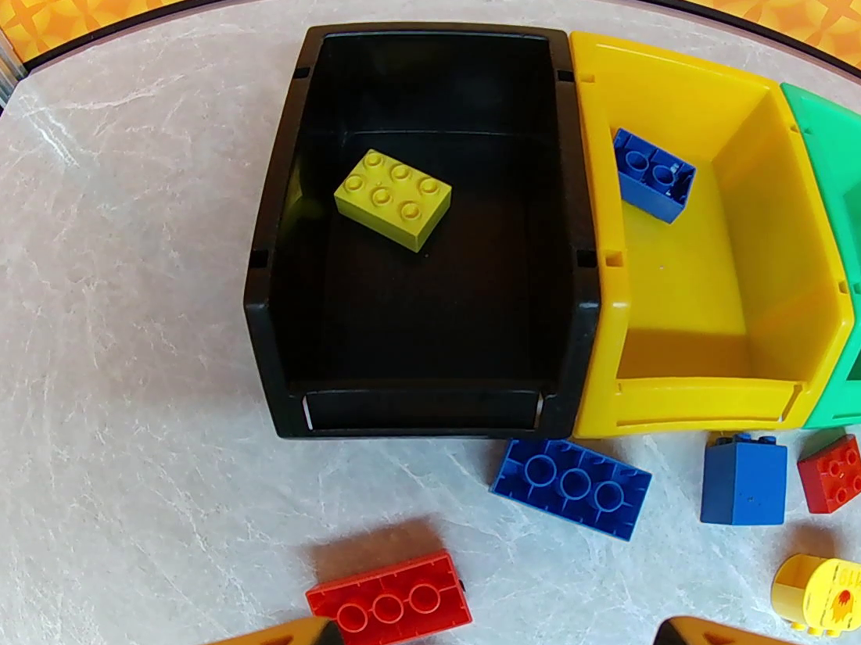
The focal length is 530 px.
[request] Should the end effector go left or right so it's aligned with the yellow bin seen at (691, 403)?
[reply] Right
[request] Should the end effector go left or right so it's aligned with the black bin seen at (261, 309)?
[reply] Left
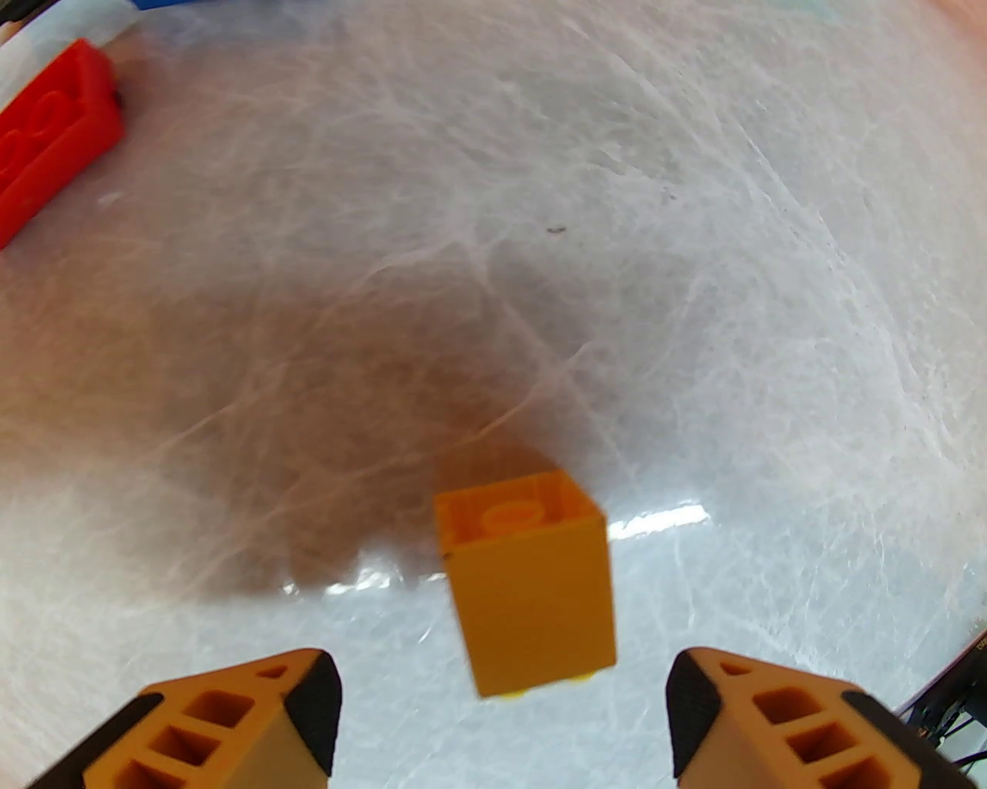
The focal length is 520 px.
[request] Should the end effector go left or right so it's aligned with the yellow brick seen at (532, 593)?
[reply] Right
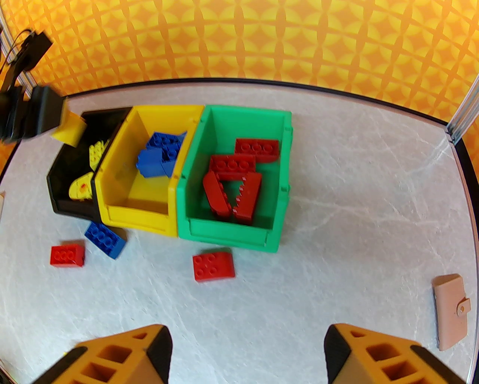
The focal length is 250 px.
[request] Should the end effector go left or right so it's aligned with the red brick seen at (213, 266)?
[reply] Left
